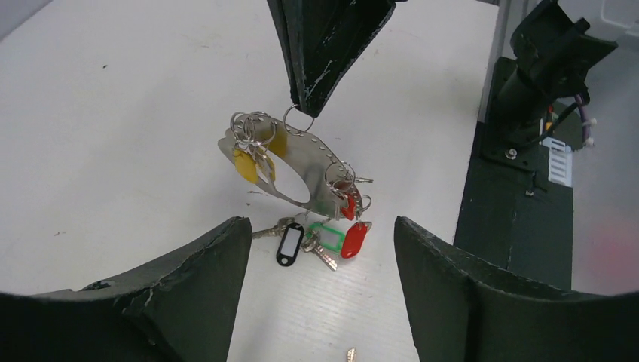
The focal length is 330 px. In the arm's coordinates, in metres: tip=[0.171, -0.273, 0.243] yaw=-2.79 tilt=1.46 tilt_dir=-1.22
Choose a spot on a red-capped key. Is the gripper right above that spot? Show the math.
Red-capped key: at (356, 234)
Going straight down, the gripper lands at: (311, 319)
Gap right in the image ≈ 0.043 m
Gap up in the image ≈ 0.076 m
Image right, in the arm's axes = (cos(yaw), sin(yaw)) = (cos(-2.79), sin(-2.79)) = (-0.939, -0.344)
Image up, in the arm's axes = (-sin(yaw), cos(yaw)) = (0.344, -0.939)
Move = gap right × image right + gap up × image up = 0.043 × (-0.939, -0.344) + 0.076 × (0.344, -0.939) = (-0.014, -0.086) m
Target = tip + move = (0.171, -0.273) + (-0.014, -0.086) = (0.157, -0.359) m
Distance to move = √((-0.014)² + (-0.086)²) = 0.087 m
Lined up (within 0.02 m)? 0.087 ≥ 0.02, so no
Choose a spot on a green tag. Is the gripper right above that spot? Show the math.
Green tag: at (331, 237)
Going straight down, the gripper lands at: (311, 319)
Gap right in the image ≈ 0.020 m
Gap up in the image ≈ 0.083 m
Image right, in the arm's axes = (cos(yaw), sin(yaw)) = (cos(-2.79), sin(-2.79)) = (-0.939, -0.344)
Image up, in the arm's axes = (-sin(yaw), cos(yaw)) = (0.344, -0.939)
Move = gap right × image right + gap up × image up = 0.020 × (-0.939, -0.344) + 0.083 × (0.344, -0.939) = (0.010, -0.085) m
Target = tip + move = (0.171, -0.273) + (0.010, -0.085) = (0.181, -0.358) m
Distance to move = √(0.010² + (-0.085)²) = 0.086 m
Lined up (within 0.02 m)? 0.086 ≥ 0.02, so no
